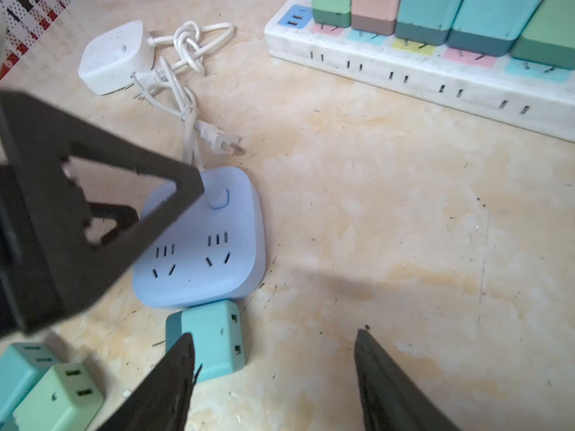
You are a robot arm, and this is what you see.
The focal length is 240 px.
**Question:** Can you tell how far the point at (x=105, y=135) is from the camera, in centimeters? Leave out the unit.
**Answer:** 9

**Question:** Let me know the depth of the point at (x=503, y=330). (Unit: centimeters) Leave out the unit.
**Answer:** 15

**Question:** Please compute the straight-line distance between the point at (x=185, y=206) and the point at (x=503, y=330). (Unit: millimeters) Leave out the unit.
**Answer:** 192

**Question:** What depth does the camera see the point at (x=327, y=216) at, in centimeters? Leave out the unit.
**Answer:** 20

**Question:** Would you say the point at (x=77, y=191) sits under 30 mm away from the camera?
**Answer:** no

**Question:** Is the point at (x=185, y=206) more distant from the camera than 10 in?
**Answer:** no

